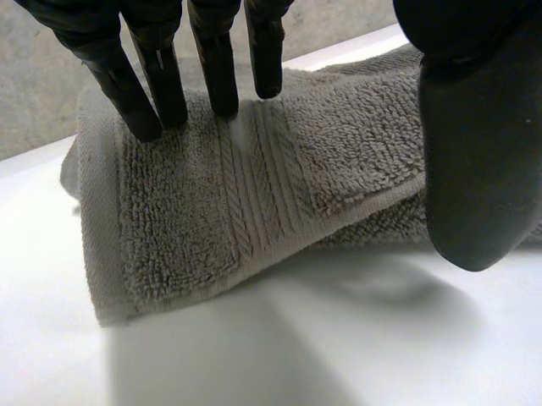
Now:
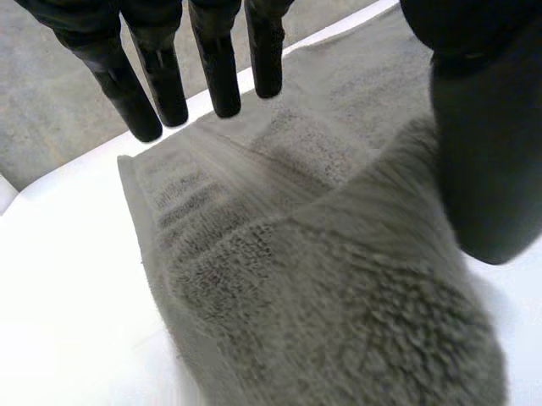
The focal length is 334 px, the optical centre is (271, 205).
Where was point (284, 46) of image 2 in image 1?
hidden
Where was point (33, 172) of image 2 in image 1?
out of view
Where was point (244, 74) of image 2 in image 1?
hidden
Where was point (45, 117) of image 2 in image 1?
out of view
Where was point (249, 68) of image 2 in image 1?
hidden
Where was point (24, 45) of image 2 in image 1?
out of view
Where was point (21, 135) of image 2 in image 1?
out of view
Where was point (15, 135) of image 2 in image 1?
out of view
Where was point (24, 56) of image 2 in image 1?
out of view
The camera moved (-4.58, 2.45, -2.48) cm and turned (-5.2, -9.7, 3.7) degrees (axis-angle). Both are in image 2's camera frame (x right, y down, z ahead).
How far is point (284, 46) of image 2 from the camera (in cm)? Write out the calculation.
Same point in image 1: hidden, so can't triangulate
Depth by eye ≈ 65.8 cm
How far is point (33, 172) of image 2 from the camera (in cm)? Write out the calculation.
Same point in image 1: out of view, so can't triangulate
Depth by eye ≈ 58.1 cm
